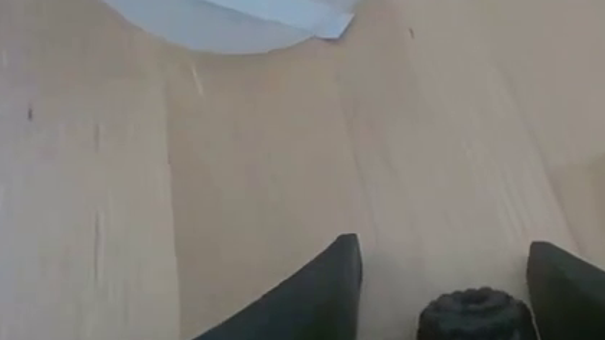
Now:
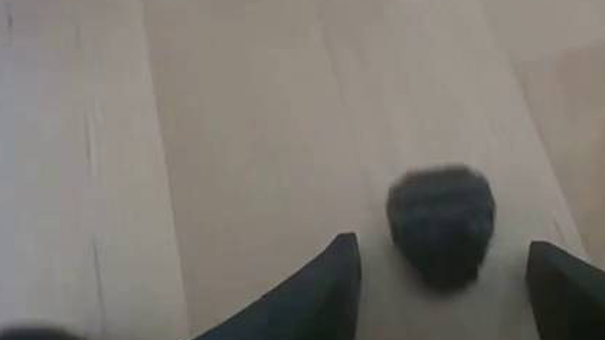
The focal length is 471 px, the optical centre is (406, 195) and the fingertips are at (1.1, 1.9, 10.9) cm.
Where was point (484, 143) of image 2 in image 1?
[513, 238]
